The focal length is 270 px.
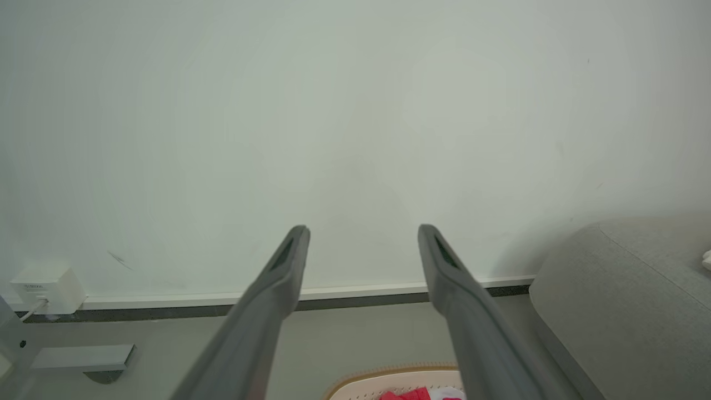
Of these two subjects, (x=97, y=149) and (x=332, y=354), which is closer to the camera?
(x=97, y=149)

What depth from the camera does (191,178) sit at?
0.472 m

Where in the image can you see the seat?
[627, 300]

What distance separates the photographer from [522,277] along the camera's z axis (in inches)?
29.47

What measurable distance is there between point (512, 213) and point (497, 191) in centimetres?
8.4

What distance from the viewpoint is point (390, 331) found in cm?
65.3

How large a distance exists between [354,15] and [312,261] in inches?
18.36

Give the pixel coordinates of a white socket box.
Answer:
[47,286]

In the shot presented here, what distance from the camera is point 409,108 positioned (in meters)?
0.467

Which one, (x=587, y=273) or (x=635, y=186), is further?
(x=635, y=186)

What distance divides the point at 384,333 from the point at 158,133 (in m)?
0.612

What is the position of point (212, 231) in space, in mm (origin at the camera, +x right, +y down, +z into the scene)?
(-281, 39, 532)

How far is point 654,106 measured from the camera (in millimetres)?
532

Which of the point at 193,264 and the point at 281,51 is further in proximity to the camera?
the point at 193,264

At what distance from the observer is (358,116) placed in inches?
18.19

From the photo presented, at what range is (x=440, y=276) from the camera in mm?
83

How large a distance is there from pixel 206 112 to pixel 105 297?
1.598 feet

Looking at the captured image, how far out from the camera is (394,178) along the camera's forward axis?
1.746ft

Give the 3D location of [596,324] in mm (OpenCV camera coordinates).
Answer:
(431, 201, 462)
